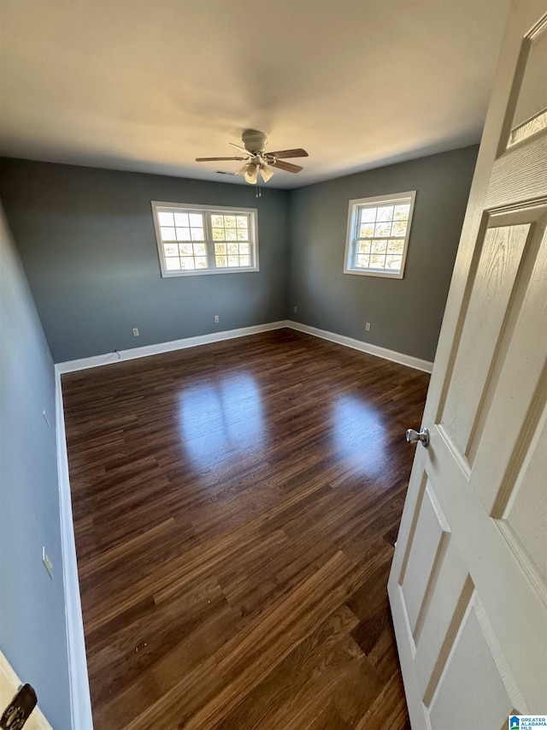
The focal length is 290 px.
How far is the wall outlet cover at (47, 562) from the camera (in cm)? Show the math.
Endpoints: (41, 549), (53, 575)
Actual size: about 11.3 cm
Size in pixels = sqrt((53 - 41)^2 + (575 - 549)^2) = 29 px
Distance from the camera = focal length * actual size / size in pixels = 290 * 11.3 / 29 = 113.0 cm
